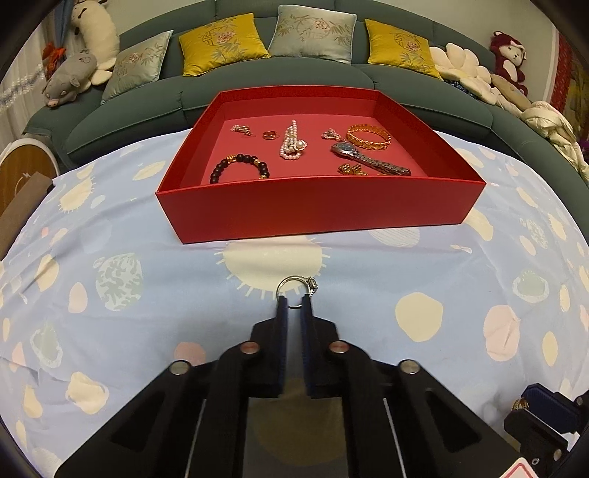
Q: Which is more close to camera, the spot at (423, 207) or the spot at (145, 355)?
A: spot at (145, 355)
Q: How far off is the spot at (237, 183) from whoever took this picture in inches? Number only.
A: 4.6
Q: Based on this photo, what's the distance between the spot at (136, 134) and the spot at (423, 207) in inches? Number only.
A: 37.9
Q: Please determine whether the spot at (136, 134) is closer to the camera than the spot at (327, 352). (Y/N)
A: N
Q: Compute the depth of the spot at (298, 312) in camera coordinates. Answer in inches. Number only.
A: 4.9
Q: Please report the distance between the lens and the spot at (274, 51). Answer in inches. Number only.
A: 31.8
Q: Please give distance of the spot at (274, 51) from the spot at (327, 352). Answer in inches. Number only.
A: 48.9
